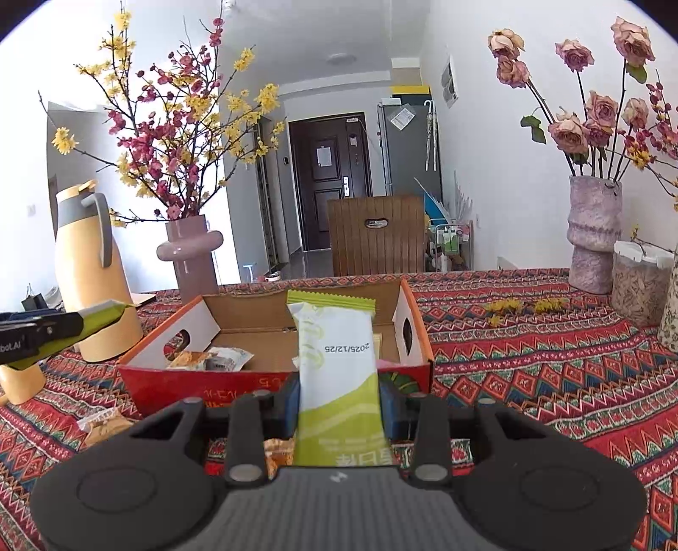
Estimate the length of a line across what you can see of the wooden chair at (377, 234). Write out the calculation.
Physical size ≈ 38.2 cm
Opposite edges: (329, 237), (424, 233)
Apparent size = √((424 - 329)² + (237 - 233)²) = 95 px
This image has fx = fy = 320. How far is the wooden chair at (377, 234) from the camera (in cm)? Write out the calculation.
Depth = focal length · physical size / apparent size = 320 · 38.2 / 95 = 128.7 cm
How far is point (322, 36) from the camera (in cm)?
240.9
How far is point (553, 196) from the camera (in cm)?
85.4
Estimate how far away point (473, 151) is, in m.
1.664
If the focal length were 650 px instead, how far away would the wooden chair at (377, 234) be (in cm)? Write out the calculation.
Depth = focal length · physical size / apparent size = 650 · 38.2 / 95 = 261.4 cm
